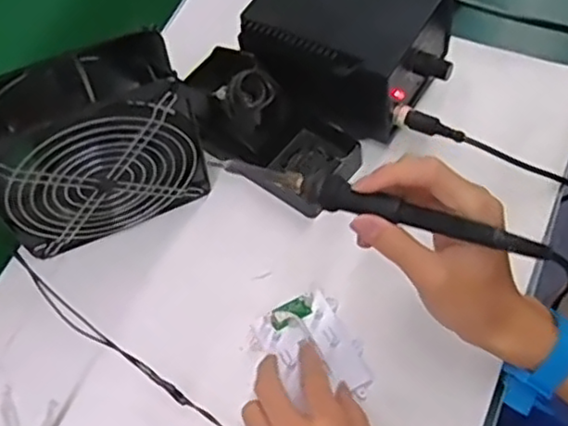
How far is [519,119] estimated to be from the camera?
57.7 cm

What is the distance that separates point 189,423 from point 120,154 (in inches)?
7.63

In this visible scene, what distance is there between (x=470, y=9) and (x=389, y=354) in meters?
0.32

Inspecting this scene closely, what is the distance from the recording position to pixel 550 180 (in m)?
0.52

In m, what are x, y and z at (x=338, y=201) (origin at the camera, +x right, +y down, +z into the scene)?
(0.033, -0.006, 0.396)

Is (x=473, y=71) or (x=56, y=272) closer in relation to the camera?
(x=56, y=272)

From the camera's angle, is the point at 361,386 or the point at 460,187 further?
the point at 361,386

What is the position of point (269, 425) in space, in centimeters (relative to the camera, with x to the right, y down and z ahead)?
(-0.9, 13.1, 39.9)

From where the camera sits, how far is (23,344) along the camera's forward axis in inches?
19.21

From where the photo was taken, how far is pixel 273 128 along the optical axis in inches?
21.23

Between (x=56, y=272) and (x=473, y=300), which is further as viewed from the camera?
(x=56, y=272)

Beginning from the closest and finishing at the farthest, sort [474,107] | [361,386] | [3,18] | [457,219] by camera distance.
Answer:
1. [457,219]
2. [361,386]
3. [474,107]
4. [3,18]

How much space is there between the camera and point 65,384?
18.90 inches

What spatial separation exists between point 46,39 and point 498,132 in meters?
0.81

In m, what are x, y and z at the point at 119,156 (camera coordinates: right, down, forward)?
(-0.115, -0.038, 0.465)

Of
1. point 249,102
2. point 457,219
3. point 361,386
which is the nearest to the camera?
point 457,219

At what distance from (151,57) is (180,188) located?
4.17 inches

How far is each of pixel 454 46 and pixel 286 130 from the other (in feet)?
0.62

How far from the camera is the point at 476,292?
1.299 feet

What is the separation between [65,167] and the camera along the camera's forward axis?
1.465 feet

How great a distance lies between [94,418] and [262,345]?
0.13m

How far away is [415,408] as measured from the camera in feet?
1.50

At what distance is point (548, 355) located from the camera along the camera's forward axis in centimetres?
40.6
